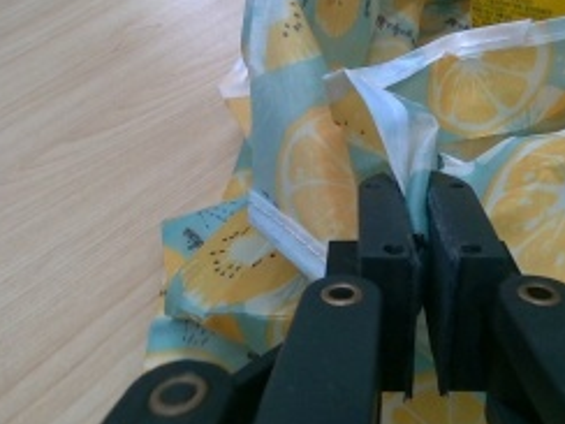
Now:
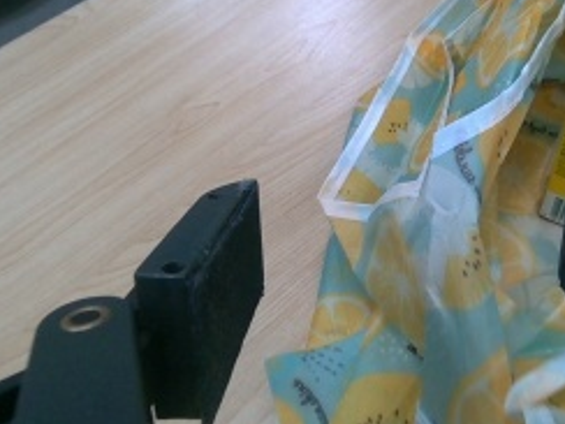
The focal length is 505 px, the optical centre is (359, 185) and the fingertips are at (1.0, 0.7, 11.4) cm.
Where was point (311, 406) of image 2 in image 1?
[196, 247]
